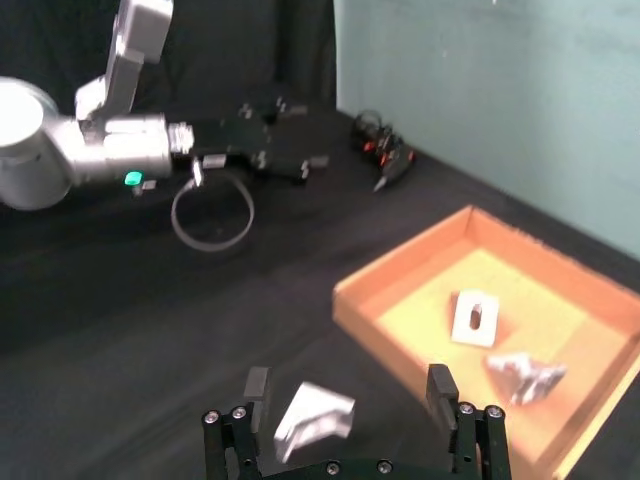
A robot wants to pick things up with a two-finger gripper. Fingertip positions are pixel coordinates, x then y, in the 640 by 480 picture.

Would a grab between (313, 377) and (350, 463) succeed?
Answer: Yes

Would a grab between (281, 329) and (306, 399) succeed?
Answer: No

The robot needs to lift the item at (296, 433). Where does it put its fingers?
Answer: [[255, 448], [362, 409]]

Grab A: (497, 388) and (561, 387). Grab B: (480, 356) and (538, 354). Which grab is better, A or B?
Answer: A

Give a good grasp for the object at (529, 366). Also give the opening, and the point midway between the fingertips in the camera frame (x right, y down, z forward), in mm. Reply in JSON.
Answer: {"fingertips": [[488, 379], [564, 380]], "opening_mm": 61, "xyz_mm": [163, 110, 307]}

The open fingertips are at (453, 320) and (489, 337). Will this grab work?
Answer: No

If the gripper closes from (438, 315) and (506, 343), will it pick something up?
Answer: Yes

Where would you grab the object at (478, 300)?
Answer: [[440, 317], [505, 332]]

